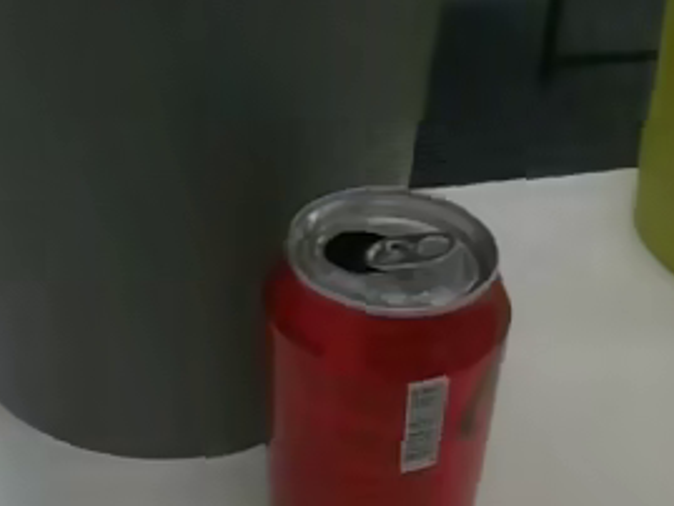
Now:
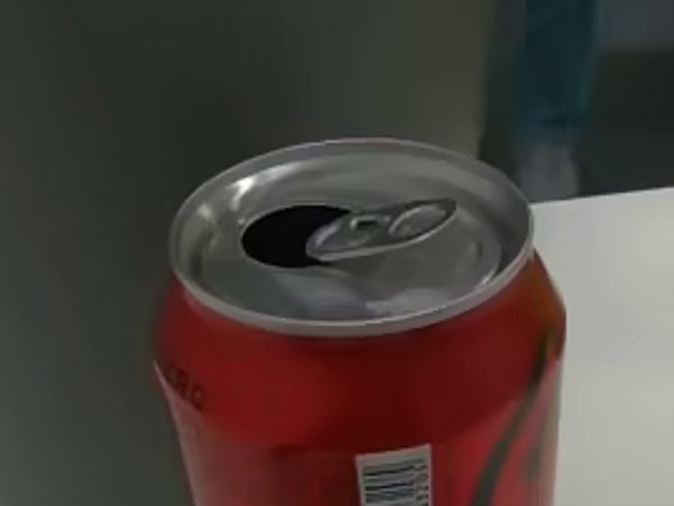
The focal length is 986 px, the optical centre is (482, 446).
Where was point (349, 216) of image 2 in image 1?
[385, 240]
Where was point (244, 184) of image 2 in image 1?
[313, 215]
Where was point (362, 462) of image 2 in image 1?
[411, 386]
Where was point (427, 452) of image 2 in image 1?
[445, 381]
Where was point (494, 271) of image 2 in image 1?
[478, 279]
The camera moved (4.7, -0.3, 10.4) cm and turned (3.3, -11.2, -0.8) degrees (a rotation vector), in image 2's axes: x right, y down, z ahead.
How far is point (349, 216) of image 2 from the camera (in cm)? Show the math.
Match in image 1: (385, 240)
Lens distortion: small
Corrected for the turn = (385, 240) rotated by (-3.3, 11.2, 0.8) degrees = (581, 299)
Parallax in x = 581 - 349 = 232 px
Pixels from centre = 581 - 482 = 99 px
Depth = (focal length * move right - pixels from centre * move ahead) / parallax = (986 * 4.7 - 99 * 10.4) / 232 = (4634.2 - 1029.6) / 232 = 3604.6 / 232 = 15.5 cm
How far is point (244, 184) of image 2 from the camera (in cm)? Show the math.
Match in image 1: (313, 215)
Lens distortion: small
Corrected for the turn = (313, 215) rotated by (-3.3, 11.2, 0.8) degrees = (511, 276)
Parallax in x = 511 - 244 = 267 px
Pixels from centre = 511 - 482 = 29 px
Depth = (focal length * move right - pixels from centre * move ahead) / parallax = (986 * 4.7 - 29 * 10.4) / 267 = (4634.2 - 301.6) / 267 = 4332.6 / 267 = 16.2 cm
